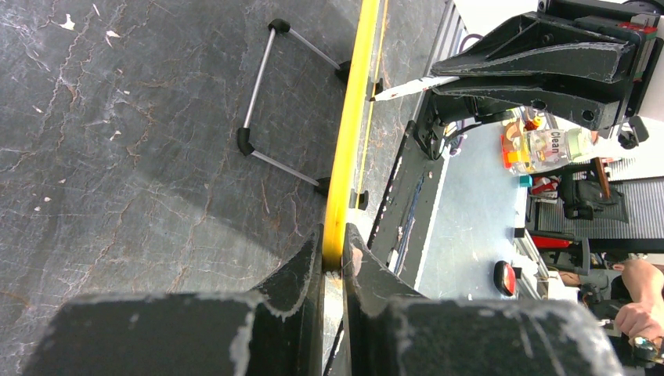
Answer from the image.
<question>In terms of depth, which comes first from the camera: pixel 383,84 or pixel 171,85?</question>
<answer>Pixel 171,85 is closest.</answer>
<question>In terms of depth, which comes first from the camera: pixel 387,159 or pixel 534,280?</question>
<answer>Pixel 387,159 is closest.</answer>
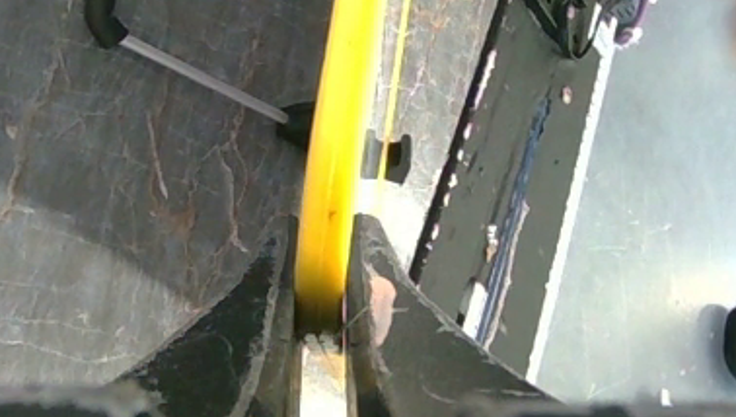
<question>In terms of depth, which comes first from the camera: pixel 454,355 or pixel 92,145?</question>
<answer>Pixel 454,355 is closest.</answer>
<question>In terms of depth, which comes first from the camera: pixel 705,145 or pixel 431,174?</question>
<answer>Pixel 431,174 is closest.</answer>
